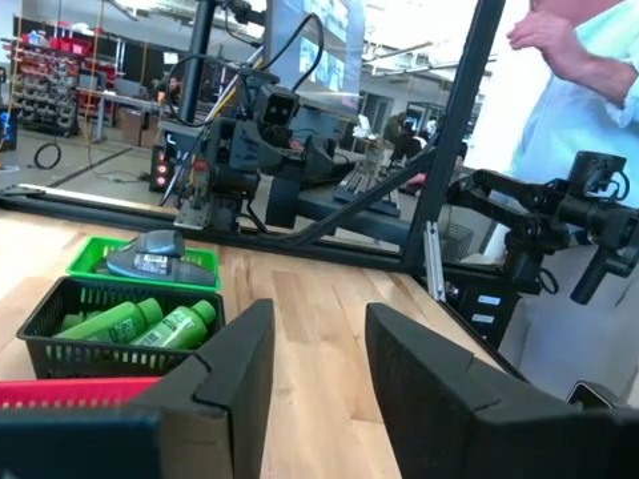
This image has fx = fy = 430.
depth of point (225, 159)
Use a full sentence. The camera is separated from point (225, 159) by 627 mm.
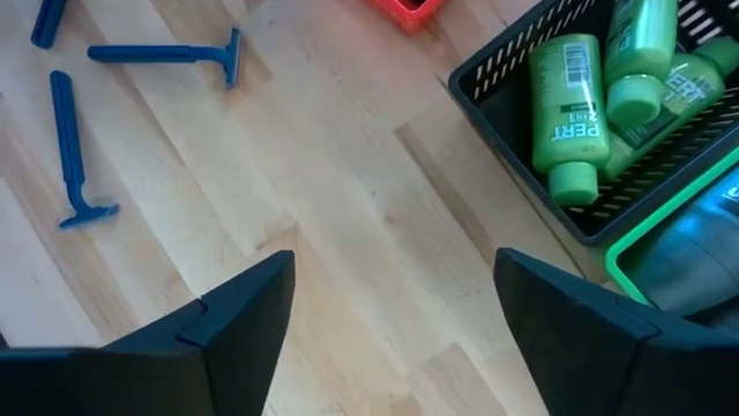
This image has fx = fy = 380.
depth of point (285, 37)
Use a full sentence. The camera is separated from point (285, 37) by 261 mm.
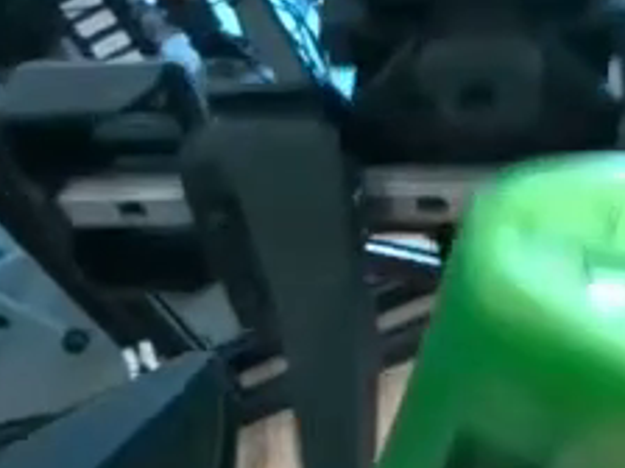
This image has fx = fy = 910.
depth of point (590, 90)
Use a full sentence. The camera is separated from point (590, 90) by 157 mm.
